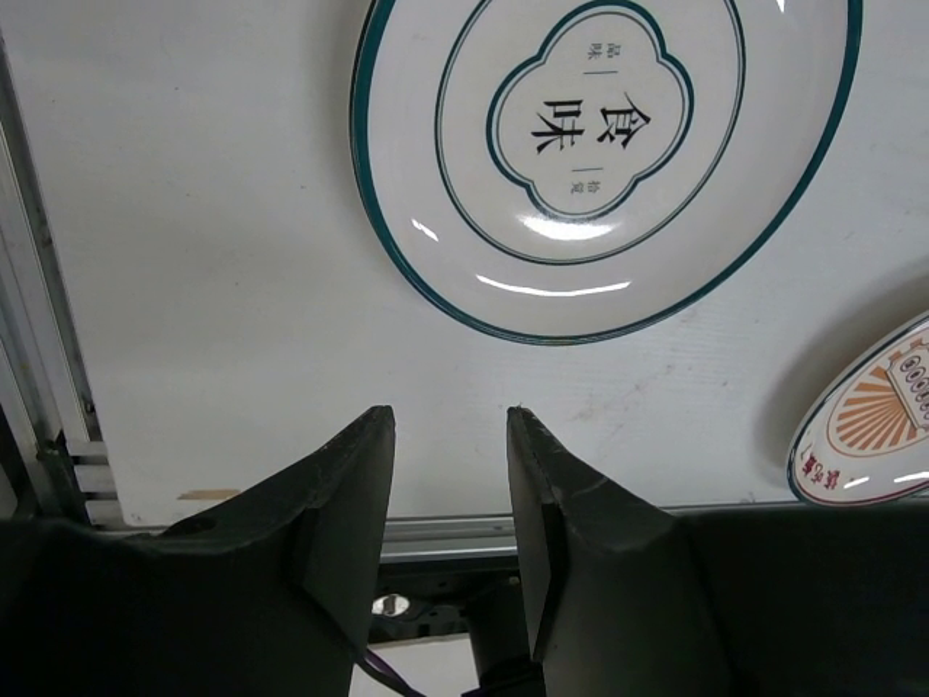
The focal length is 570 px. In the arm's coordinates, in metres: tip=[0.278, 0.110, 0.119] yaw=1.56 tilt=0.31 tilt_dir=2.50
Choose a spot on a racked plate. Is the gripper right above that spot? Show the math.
Racked plate: pixel (572, 166)
Spot straight below the gripper: (412, 267)
Error right in the image ≈ 0.065 m
Error up in the image ≈ 0.031 m
Image right, in the arm's axes = (cos(yaw), sin(yaw)) = (cos(1.56), sin(1.56)) = (0.011, 1.000)
Image up, in the arm's axes = (-sin(yaw), cos(yaw)) = (-1.000, 0.011)
Move = error right × image right + error up × image up = 0.065 × (0.011, 1.000) + 0.031 × (-1.000, 0.011) = (-0.030, 0.065) m
New position = tip + move = (0.278, 0.110) + (-0.030, 0.065) = (0.248, 0.175) m
Length of the move = √((-0.030)² + 0.065²) = 0.072 m
Lined up (within 0.02 m)? 0.072 ≥ 0.02, so no
